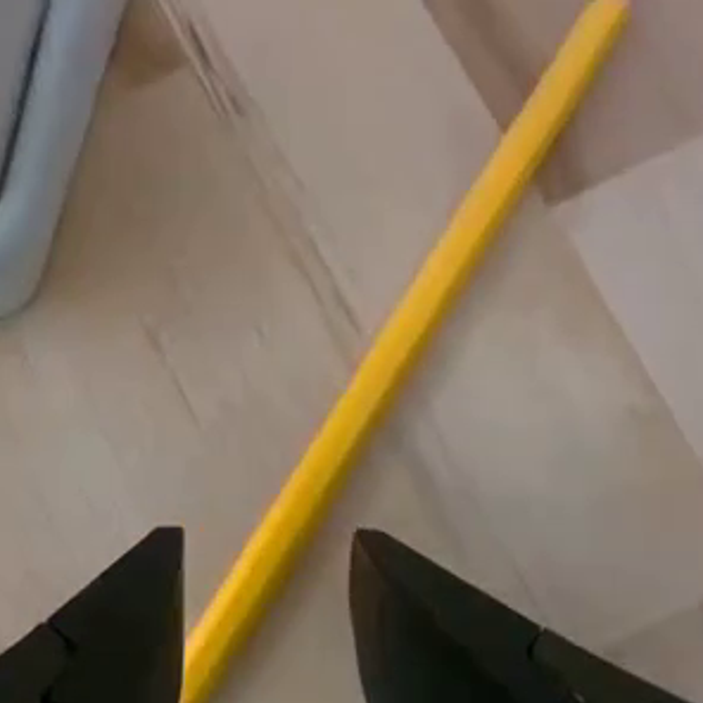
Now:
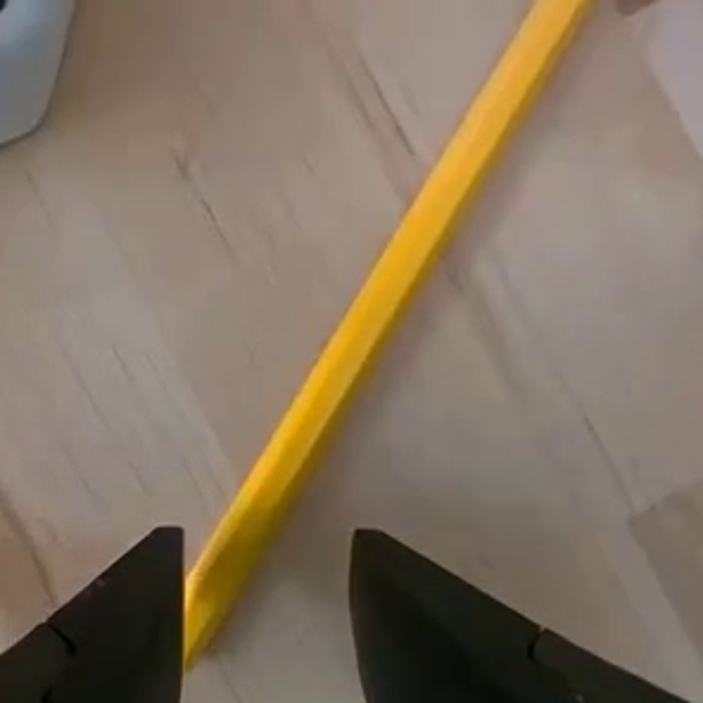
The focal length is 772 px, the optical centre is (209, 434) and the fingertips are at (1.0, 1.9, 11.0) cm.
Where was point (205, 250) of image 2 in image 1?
[168, 409]
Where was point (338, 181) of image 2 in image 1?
[289, 350]
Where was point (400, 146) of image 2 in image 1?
[345, 321]
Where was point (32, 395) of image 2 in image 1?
[12, 535]
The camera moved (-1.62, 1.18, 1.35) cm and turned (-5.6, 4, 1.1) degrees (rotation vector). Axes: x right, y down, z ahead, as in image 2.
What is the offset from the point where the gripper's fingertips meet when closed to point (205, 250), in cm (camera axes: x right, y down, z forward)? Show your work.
Same point in image 1: (168, 409)
Lens distortion: small
Corrected for the turn = (168, 409) rotated by (5.6, -4, -1.1) degrees = (112, 334)
Shift in x = 112 - 205 = -93 px
Pixels from centre = 112 - 209 = -97 px
Depth = (focal length · move right - pixels from centre · move ahead) / shift = (772 · (-1.62) - (-97) · 1.35) / (-93) = (-1250.64 - (-130.95)) / (-93) = -1119.69 / (-93) = 12.0 cm
Right of the camera = (x - centre x) · depth / focal length = (205 - 209) · 12.0 / 772 = -0.1 cm
Down from the camera = (y - centre y) · depth / focal length = (250 - 434) · 12.0 / 772 = -2.9 cm
From the fingertips = (right, down, depth) - fingertips = (-0.1, -2.9, 12.0) - (1.0, 1.9, 11.0) = (-1.1, -4.8, 1.0) cm
Would closing now pinch that exact spot? no
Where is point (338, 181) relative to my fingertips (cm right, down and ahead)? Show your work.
Same point in image 1: (289, 350)
Lens distortion: small
Corrected for the turn = (289, 350) rotated by (5.6, -4, -1.1) degrees = (233, 272)
Shift in x = 233 - 338 = -105 px
Pixels from centre = 233 - 209 = 24 px
Depth = (focal length · move right - pixels from centre · move ahead) / shift = (772 · (-1.62) - 24 · 1.35) / (-105) = (-1250.64 - 32.4) / (-105) = -1283.04 / (-105) = 12.2 cm
Right of the camera = (x - centre x) · depth / focal length = (338 - 209) · 12.2 / 772 = 2.0 cm
Down from the camera = (y - centre y) · depth / focal length = (181 - 434) · 12.2 / 772 = -4.0 cm
From the fingertips = (right, down, depth) - fingertips = (2.0, -4.0, 12.2) - (1.0, 1.9, 11.0) = (1.0, -5.9, 1.2) cm
Would closing now pinch that exact spot? no
